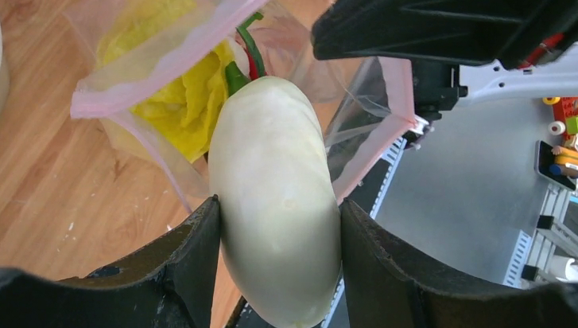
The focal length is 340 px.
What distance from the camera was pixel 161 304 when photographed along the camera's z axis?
6.2 centimetres

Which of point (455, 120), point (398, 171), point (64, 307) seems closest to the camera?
point (64, 307)

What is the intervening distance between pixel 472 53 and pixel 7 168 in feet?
1.339

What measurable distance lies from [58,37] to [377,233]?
0.399m

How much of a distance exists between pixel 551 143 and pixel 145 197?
0.790 m

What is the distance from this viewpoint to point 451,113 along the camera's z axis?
23.51 inches

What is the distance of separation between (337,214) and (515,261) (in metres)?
0.698

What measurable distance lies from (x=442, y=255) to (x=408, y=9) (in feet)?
1.790

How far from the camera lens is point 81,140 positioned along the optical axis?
0.362 m

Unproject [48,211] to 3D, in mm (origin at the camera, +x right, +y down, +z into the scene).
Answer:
(-249, 49, 349)

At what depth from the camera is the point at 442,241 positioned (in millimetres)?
583

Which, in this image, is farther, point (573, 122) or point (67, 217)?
point (573, 122)

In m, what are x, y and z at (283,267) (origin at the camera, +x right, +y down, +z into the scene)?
(-0.002, 0.038, 0.125)

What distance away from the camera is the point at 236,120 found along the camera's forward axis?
161 millimetres

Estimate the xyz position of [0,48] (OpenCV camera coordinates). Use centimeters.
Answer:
(-18.7, -7.5, 21.8)

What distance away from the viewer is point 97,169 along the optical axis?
0.369 m

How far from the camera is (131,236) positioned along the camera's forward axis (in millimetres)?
382

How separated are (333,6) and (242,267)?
10.9cm

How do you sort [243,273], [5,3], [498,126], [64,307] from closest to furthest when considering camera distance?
[64,307]
[243,273]
[5,3]
[498,126]

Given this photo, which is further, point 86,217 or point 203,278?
point 86,217

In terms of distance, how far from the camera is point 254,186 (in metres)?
0.136

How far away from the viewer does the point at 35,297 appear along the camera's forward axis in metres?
0.035

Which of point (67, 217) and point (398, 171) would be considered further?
point (398, 171)
